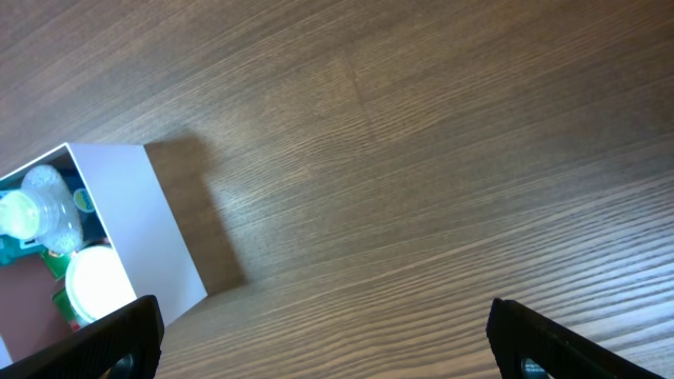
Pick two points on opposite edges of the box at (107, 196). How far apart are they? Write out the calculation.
Actual size ≈ 18.1 cm
Opposite edges: (52, 150), (196, 271)
Size in pixels = √((196 − 52)² + (271 − 150)²) = 188 px
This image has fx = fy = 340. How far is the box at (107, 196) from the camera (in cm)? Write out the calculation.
Distance = focal length × actual size / size in pixels = 340 × 18.1 / 188 = 32.7 cm
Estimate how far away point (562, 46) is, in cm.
30.0
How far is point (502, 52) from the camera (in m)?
0.309
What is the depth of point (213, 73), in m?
0.364
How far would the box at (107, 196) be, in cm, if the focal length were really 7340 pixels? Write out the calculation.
Distance = focal length × actual size / size in pixels = 7340 × 18.1 / 188 = 706.7 cm
